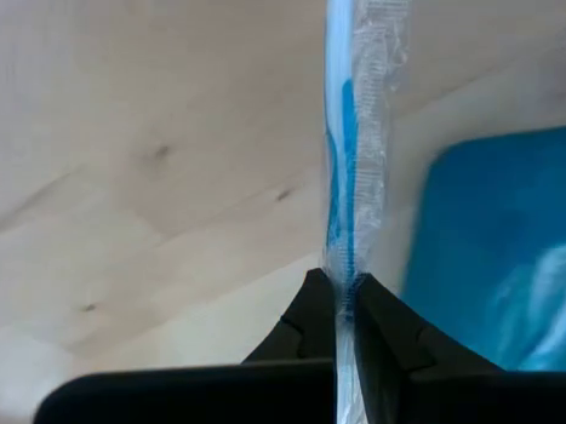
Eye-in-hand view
In the comparison between pixel (160, 133) and the wrapped blue toothbrush @ (342, 178), the closer to the camera is the wrapped blue toothbrush @ (342, 178).
Of pixel (281, 135) and pixel (47, 81), nearest the camera position is pixel (47, 81).
The camera depth at pixel (129, 202) is 16.7 cm.
